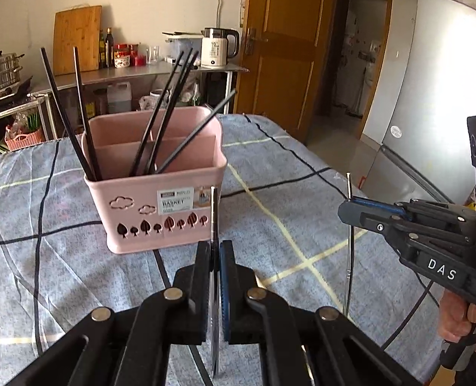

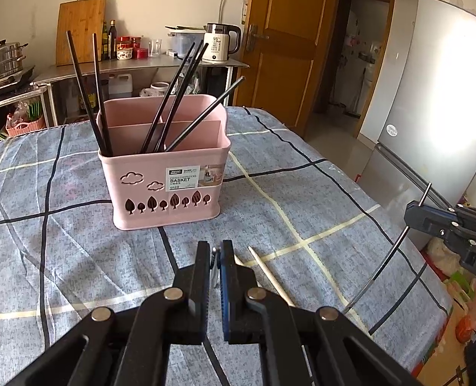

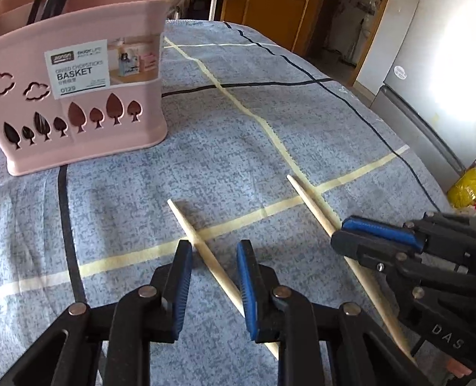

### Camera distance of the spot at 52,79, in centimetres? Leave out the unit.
9.3

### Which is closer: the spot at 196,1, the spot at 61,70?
spot at 61,70

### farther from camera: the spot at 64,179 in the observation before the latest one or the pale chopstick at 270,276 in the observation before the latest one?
spot at 64,179 in the observation before the latest one

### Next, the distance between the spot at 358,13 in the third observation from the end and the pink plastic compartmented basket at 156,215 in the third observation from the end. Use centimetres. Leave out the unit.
389.4

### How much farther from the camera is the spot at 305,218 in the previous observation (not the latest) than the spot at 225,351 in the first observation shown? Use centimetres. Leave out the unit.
15.7

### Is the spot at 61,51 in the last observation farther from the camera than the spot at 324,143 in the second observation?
No

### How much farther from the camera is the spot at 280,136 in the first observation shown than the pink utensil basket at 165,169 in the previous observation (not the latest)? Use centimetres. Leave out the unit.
32.6

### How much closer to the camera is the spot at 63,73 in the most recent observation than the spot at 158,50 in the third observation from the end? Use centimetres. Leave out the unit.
114.1

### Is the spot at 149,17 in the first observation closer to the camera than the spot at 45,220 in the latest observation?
No

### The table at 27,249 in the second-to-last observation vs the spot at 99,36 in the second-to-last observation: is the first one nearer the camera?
Yes

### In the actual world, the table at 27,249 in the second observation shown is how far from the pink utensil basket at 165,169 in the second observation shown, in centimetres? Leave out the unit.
21.7

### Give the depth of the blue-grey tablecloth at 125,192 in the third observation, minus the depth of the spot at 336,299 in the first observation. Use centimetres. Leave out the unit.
-10.9

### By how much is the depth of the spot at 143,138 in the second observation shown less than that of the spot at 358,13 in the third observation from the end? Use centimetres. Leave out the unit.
207.8

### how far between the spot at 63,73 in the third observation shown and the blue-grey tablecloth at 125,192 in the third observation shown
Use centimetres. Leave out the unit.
8.8

